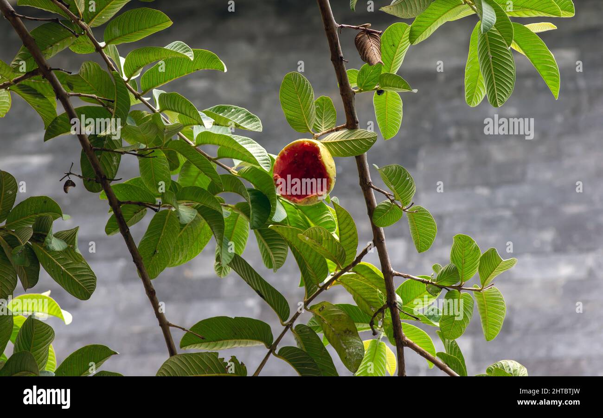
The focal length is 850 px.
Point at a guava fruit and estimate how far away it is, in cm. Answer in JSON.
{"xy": [304, 172], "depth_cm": 91.0}
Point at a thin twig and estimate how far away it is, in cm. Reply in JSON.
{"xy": [307, 301], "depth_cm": 94.9}
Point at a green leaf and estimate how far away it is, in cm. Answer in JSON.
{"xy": [227, 334], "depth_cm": 93.8}
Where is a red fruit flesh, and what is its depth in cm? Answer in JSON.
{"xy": [301, 167], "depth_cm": 91.0}
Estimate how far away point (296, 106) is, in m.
0.948
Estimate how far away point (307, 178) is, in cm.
91.4
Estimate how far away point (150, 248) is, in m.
0.969
